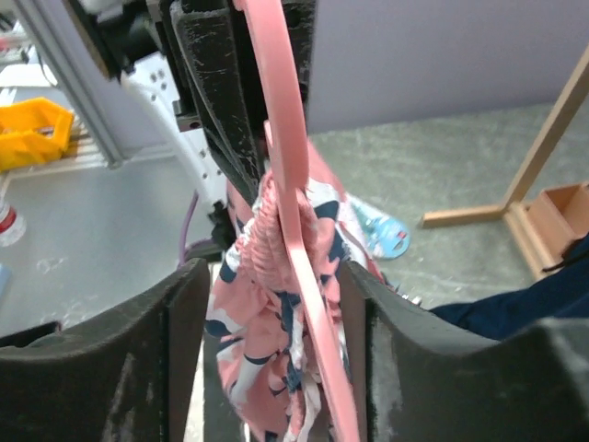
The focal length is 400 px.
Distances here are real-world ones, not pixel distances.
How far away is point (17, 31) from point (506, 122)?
1.249m

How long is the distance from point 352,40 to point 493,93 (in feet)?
1.076

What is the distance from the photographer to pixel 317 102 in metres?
0.755

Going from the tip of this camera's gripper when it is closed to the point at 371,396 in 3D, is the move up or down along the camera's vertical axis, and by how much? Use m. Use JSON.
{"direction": "down", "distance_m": 0.025}

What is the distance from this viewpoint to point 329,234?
0.590 feet

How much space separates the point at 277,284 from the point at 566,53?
2.763 ft

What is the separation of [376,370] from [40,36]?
0.692m

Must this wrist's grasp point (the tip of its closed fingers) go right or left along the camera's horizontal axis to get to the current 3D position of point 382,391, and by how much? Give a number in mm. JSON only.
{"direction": "right", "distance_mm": 26}

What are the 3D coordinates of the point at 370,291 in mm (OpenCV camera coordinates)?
(20, 19, 107)

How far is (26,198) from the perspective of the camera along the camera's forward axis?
2.403 feet

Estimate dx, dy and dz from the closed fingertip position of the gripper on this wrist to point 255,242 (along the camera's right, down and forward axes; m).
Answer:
(-0.011, -0.008, 0.040)

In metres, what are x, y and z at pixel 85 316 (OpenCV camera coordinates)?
(-0.309, 0.140, 0.582)

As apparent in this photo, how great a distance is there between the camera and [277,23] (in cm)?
8.7

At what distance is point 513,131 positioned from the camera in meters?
0.765

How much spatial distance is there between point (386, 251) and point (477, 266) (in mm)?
133

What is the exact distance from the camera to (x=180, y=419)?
111 millimetres

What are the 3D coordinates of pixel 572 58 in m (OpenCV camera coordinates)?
(0.534, -0.311, 0.761)

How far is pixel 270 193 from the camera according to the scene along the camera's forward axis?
0.177m

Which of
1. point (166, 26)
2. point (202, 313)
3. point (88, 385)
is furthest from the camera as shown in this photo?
point (166, 26)

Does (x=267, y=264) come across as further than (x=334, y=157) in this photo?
No

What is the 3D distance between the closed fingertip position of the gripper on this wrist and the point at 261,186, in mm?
51

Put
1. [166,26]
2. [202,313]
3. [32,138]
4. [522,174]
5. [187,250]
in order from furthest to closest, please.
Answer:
1. [32,138]
2. [187,250]
3. [522,174]
4. [166,26]
5. [202,313]

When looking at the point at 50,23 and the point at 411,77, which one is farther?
the point at 411,77

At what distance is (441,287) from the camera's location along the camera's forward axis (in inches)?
22.84

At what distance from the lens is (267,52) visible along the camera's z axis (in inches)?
3.48

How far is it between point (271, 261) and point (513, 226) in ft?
1.816
